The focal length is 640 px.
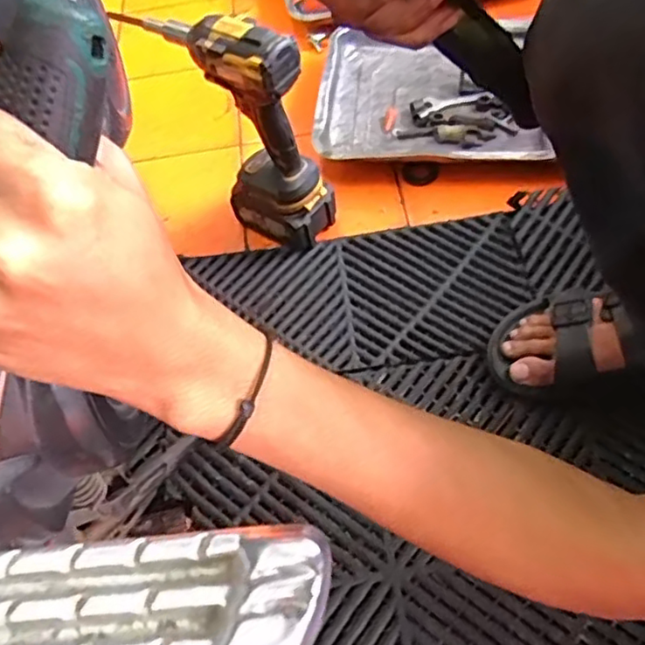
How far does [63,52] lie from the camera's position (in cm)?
19.5

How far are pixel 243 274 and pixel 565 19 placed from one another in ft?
1.701

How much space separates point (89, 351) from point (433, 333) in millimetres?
505

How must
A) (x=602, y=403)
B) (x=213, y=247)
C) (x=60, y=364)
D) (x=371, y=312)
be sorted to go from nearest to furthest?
(x=60, y=364) < (x=602, y=403) < (x=371, y=312) < (x=213, y=247)

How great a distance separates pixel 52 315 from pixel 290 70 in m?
0.456

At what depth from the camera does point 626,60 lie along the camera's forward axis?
262mm

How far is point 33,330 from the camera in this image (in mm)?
205

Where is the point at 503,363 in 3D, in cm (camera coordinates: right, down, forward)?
(18.1, 4.0, 63.6)

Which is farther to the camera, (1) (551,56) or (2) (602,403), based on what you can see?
(2) (602,403)

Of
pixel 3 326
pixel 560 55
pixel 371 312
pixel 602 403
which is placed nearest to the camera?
pixel 3 326

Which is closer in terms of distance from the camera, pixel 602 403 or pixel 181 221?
pixel 602 403

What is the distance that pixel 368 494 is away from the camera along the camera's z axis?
0.277 metres

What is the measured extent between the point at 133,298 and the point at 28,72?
0.251 feet

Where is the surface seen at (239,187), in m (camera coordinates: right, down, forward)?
(-0.098, -0.159, 0.751)

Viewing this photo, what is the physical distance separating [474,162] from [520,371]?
0.290 meters

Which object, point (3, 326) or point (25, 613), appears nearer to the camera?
point (25, 613)

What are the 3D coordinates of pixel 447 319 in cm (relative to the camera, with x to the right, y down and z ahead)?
(13.7, -0.3, 69.5)

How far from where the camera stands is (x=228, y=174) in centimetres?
85.5

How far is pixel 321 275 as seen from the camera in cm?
74.0

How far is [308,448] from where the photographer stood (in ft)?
0.873

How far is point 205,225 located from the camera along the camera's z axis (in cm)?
80.3

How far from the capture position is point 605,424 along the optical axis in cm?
61.5

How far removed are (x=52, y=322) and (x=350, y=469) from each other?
0.441ft
